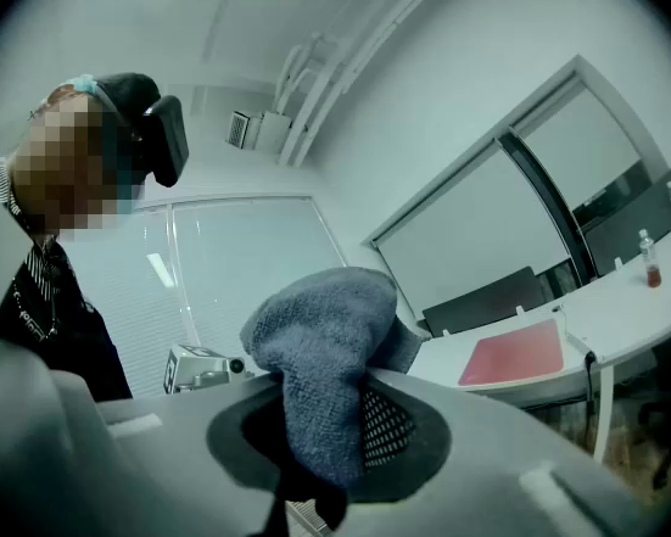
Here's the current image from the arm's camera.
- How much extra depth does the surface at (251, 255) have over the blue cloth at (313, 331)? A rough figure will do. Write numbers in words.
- one thousand eleven millimetres
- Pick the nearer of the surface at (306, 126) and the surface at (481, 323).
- the surface at (481, 323)
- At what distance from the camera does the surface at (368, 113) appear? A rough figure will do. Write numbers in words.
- one thousand two hundred seventy-five millimetres
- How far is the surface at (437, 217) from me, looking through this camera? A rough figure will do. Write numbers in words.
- one thousand two hundred eight millimetres
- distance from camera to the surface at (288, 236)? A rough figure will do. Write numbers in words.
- one thousand three hundred two millimetres
